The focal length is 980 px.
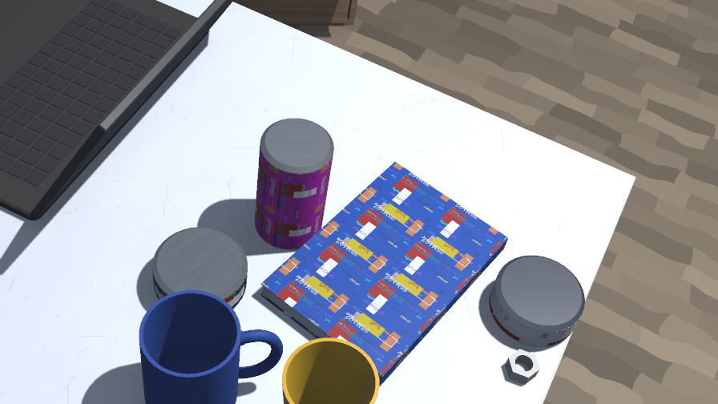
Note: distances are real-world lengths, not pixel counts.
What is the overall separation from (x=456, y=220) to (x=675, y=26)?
1.91 m

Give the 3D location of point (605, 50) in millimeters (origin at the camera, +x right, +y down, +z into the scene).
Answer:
(643, -394, 2550)

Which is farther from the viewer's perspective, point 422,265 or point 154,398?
point 422,265

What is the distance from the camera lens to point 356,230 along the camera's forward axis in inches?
37.21

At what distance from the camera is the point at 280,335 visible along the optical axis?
2.898 feet

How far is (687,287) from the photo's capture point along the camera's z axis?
2.10 metres

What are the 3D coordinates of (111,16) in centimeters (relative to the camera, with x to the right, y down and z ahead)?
(-27.8, -20.8, 109.7)

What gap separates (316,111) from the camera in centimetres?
106.3

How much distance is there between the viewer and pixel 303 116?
1056 millimetres

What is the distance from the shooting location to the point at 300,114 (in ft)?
3.47

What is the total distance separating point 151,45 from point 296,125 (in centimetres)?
28.1

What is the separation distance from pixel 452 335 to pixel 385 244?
10.8cm

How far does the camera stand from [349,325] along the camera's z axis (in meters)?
0.88

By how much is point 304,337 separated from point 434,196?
0.671 feet

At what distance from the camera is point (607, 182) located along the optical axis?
1.05 metres

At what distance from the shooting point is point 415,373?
87.6 centimetres

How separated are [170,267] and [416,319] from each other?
22.7 centimetres

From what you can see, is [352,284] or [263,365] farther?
[352,284]

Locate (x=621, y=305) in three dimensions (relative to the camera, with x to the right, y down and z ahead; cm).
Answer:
(54.9, 21.5, 204.5)

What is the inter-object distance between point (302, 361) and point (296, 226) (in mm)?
178
